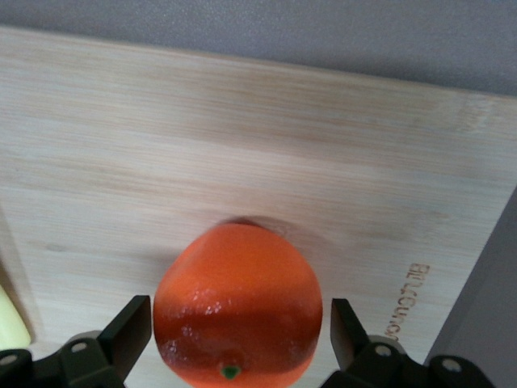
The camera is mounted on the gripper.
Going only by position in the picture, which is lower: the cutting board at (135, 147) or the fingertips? the fingertips
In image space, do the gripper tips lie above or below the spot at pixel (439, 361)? above
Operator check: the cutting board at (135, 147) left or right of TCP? left
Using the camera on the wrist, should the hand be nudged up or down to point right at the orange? up
